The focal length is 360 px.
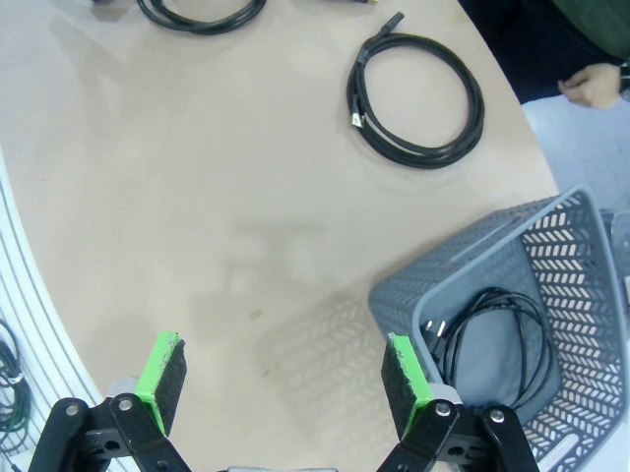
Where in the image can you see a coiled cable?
(492,338)

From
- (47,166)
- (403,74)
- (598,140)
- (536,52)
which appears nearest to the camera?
(47,166)

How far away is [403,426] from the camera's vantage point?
3.80 inches

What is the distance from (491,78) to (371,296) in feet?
1.03

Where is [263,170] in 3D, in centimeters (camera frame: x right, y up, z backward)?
(-4.9, 7.0, -33.3)

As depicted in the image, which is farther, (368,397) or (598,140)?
(598,140)

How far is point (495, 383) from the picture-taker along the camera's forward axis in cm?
37.1

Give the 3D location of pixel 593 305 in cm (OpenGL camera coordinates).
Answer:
(30.2, -6.6, -30.1)

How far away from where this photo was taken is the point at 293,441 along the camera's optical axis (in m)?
0.33

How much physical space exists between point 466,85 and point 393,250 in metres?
0.22

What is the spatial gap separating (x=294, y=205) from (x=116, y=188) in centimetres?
17.7

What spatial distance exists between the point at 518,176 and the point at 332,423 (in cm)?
35.7

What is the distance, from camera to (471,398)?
1.196ft

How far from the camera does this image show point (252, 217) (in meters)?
0.33

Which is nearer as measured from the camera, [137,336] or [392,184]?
[137,336]

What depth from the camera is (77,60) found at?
0.30 metres

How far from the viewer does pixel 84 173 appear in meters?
0.30

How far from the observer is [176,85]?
1.044 feet
